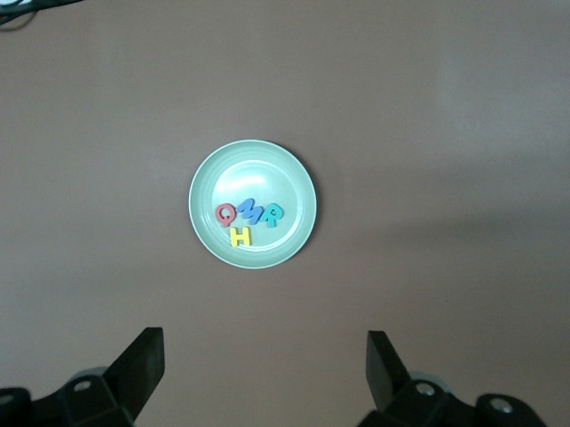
- Estimate depth: the surface at column 21, row 263.
1. 61.9 cm 2. 104.5 cm 3. 176.6 cm 4. 298.2 cm
- 1.
- Quick one: the surface at column 72, row 337 or the surface at column 273, row 206, which is farther out from the camera?
1. the surface at column 273, row 206 2. the surface at column 72, row 337
- 2.
- what is distance of the surface at column 29, row 60 to the camera
1. 56.6 cm 2. 82.1 cm
- 1.
- How far from the camera would you say the surface at column 349, row 198 is?
1. 100.0 cm 2. 53.8 cm
- 2.
- What's the as-the-crow-flies distance from the surface at column 21, row 263 to the surface at column 165, row 253?
1. 27.6 cm 2. 59.7 cm
- 1.
- What's the spatial distance between the surface at column 227, row 271 and the surface at column 273, row 206?
1. 2.8 cm 2. 4.8 cm 3. 8.1 cm 4. 13.7 cm
- 4.
- Could you estimate how far the surface at column 227, row 271 is from the camera?
1. 117.0 cm 2. 14.0 cm 3. 28.4 cm 4. 57.7 cm
- 4.
